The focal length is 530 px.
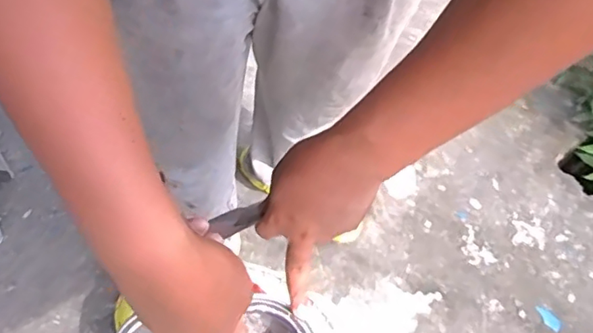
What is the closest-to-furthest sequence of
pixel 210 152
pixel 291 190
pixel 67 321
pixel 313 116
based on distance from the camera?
pixel 291 190 → pixel 210 152 → pixel 313 116 → pixel 67 321

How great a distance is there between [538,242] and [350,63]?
2.438ft

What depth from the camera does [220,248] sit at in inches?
12.81

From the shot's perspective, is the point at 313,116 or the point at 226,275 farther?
the point at 313,116

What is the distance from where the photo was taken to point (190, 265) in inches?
11.69

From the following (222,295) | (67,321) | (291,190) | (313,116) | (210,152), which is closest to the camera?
(222,295)

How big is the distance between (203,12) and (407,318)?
0.77 metres

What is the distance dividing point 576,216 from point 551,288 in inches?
8.25

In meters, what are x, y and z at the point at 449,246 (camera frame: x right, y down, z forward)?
(0.299, 0.157, 1.190)

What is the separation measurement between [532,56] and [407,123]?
0.08 m

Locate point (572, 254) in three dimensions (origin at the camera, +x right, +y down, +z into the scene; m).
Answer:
(0.537, 0.166, 1.213)

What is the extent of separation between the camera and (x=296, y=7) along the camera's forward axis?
1.884 ft

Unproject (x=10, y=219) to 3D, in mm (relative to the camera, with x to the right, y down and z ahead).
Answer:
(-603, 116, 1044)

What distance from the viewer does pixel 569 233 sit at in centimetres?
124.8

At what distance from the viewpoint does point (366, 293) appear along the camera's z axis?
1.07m

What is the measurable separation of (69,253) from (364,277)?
0.58 meters

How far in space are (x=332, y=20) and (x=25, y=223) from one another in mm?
807

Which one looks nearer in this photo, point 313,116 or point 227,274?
point 227,274

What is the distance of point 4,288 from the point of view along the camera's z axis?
954mm

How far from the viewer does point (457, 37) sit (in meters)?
0.34

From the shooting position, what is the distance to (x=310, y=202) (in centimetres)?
44.9

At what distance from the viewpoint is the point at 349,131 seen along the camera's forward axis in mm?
402
